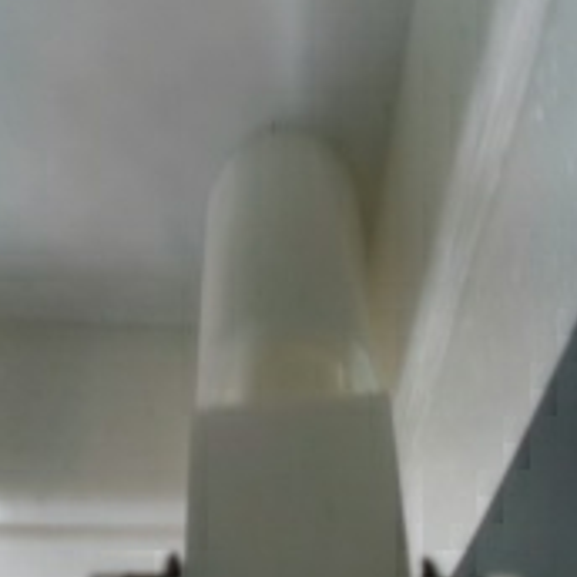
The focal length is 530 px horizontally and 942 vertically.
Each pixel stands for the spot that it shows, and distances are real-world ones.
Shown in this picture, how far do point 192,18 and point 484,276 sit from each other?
0.173 feet

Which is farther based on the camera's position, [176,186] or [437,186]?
[176,186]

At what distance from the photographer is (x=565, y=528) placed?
0.192 m

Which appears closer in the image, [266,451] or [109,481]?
[266,451]

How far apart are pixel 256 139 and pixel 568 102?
0.171 feet

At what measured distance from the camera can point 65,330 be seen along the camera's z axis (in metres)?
0.121

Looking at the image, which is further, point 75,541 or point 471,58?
point 75,541

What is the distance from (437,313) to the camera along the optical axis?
8.6 centimetres

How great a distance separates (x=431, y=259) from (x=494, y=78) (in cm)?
1.9

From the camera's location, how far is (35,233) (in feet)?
0.356

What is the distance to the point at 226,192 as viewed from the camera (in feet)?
0.331

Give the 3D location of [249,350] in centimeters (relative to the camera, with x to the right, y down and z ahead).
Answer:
(-0.6, 0.5, 7.9)

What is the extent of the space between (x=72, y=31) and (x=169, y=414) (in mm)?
50

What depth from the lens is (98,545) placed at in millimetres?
116

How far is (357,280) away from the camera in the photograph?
9.6 centimetres

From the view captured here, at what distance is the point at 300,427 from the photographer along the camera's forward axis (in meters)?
0.069

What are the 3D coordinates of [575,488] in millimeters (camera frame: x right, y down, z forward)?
(94, 37, 178)

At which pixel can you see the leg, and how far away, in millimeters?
(290, 370), 78 millimeters
